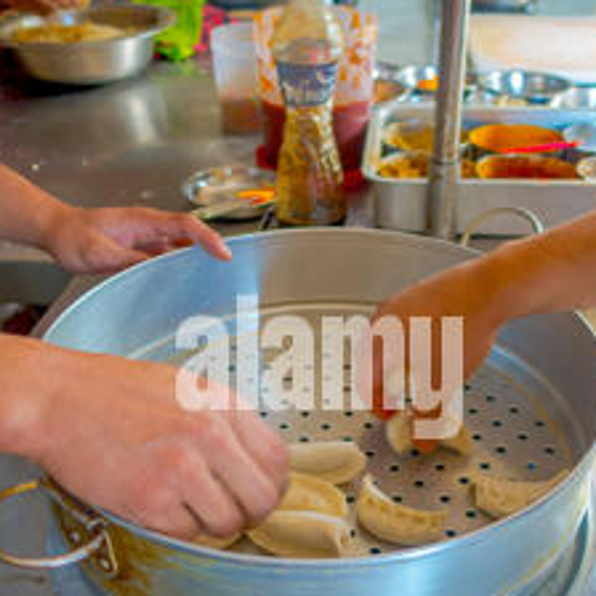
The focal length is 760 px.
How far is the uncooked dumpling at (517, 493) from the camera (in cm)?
56.1
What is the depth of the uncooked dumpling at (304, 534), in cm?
51.6
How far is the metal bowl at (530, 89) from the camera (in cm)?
131.7
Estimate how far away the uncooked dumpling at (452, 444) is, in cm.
63.2
